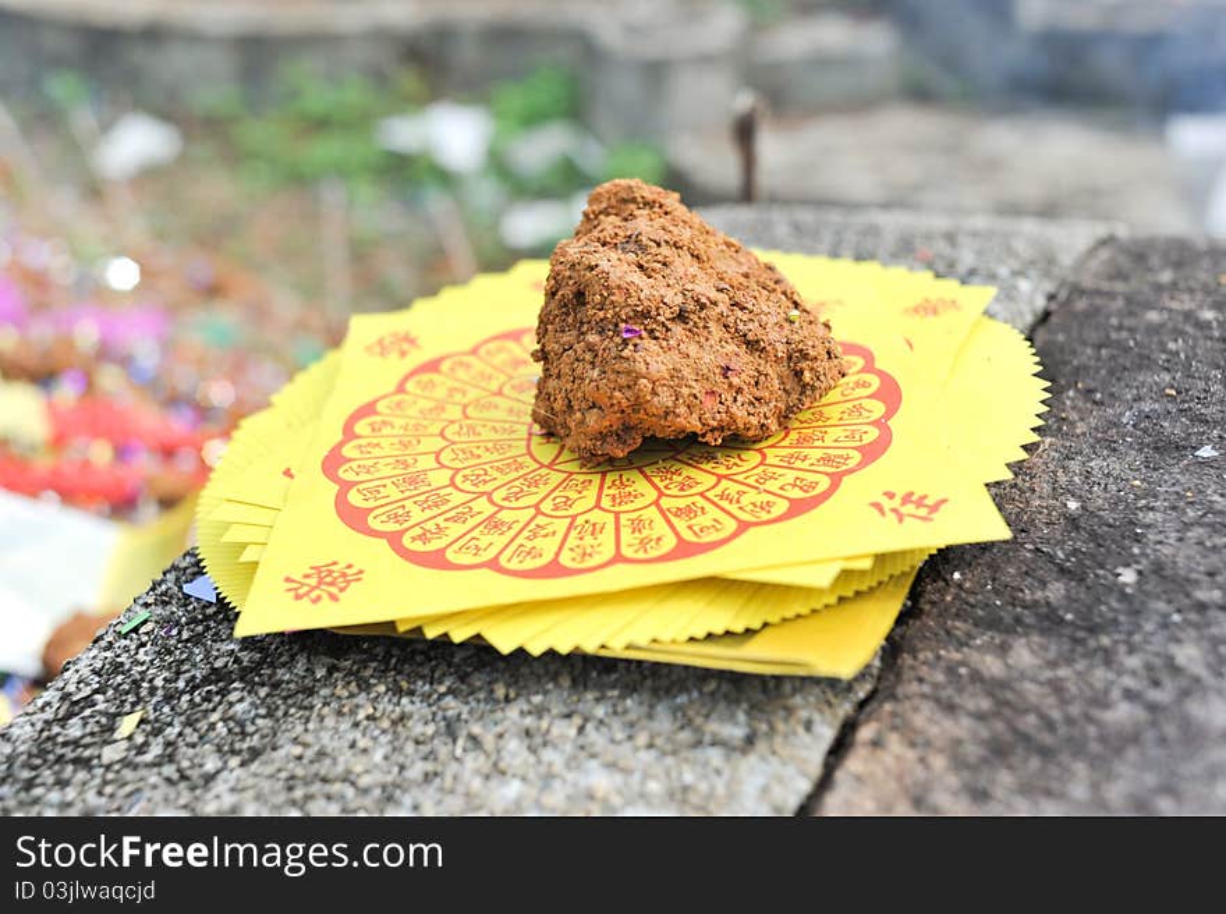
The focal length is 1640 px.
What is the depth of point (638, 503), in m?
0.449
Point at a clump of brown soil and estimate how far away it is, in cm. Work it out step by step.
Position in the image: (669, 330)
Edges: (546, 297), (836, 381)
Size in the image = sqrt((836 - 546)^2 + (381 - 297)^2) = 302 px
Actual size ≈ 8.7 cm
Distance from the camera = focal length * actual size / size in the image = 1640 * 8.7 / 302 = 47.2 cm
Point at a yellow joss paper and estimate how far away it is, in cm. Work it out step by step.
Position in the image: (635, 520)
Edges: (212, 509), (1003, 381)
Size in the image = sqrt((1003 - 212)^2 + (509 - 381)^2) = 801 px
Actual size ≈ 22.5 cm
Distance from the camera = focal length * actual size / size in the image = 1640 * 22.5 / 801 = 46.1 cm
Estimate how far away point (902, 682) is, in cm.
42.2
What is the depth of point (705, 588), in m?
0.423
